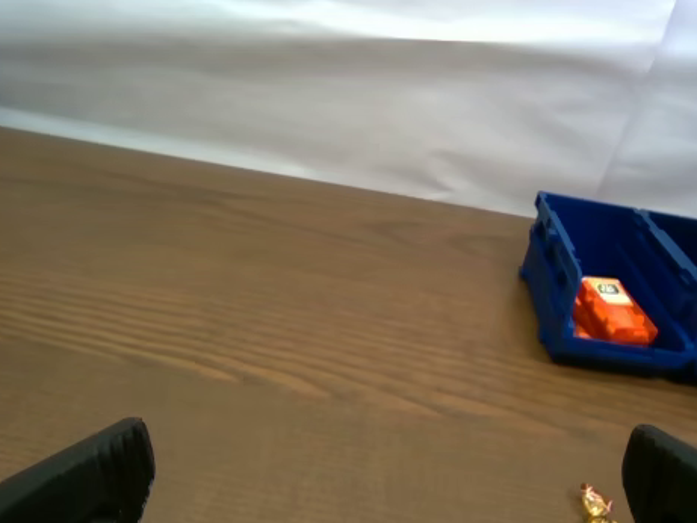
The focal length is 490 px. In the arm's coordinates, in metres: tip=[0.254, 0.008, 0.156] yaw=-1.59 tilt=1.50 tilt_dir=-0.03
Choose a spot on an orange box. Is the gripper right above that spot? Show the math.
Orange box: pixel (613, 312)
Going straight down, the gripper lands: below the picture
Gap right in the picture ≈ 0.184 m
Gap up in the picture ≈ 0.253 m
Picture right, in the arm's axes = (cos(yaw), sin(yaw)) = (cos(-1.59), sin(-1.59)) = (-0.019, -1.000)
Picture up, in the arm's axes = (-sin(yaw), cos(yaw)) = (1.000, -0.019)
Move = gap right × picture right + gap up × picture up = 0.184 × (-0.019, -1.000) + 0.253 × (1.000, -0.019) = (0.250, -0.189) m
Goal = tip + move = (0.254, 0.008) + (0.250, -0.189) = (0.504, -0.181) m
Distance to move = √(0.250² + (-0.189)²) = 0.313 m
Lined up (within 0.02 m)? 0.313 ≥ 0.02, so no
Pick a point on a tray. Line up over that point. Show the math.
Tray: pixel (546, 289)
Going straight down, the gripper lands: below the picture
Gap right in the picture ≈ 0.143 m
Gap up in the picture ≈ 0.289 m
Picture right, in the arm's axes = (cos(yaw), sin(yaw)) = (cos(-1.59), sin(-1.59)) = (-0.019, -1.000)
Picture up, in the arm's axes = (-sin(yaw), cos(yaw)) = (1.000, -0.019)
Move = gap right × picture right + gap up × picture up = 0.143 × (-0.019, -1.000) + 0.289 × (1.000, -0.019) = (0.286, -0.148) m
Goal = tip + move = (0.254, 0.008) + (0.286, -0.148) = (0.540, -0.140) m
Distance to move = √(0.286² + (-0.148)²) = 0.322 m
Lined up before moving (within 0.02 m)? 0.322 ≥ 0.02, so no
